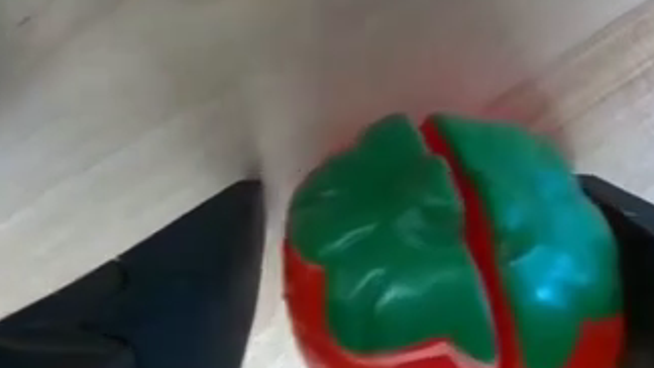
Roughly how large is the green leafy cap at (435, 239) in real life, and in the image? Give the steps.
Actual size ≈ 4.4 cm
Edge pixels: (288, 217), (618, 267)
Size in pixels = sqrt((618 - 288)^2 + (267 - 217)^2) = 334 px
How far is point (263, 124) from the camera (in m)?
0.109
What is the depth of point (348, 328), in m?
0.078
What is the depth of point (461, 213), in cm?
8.1
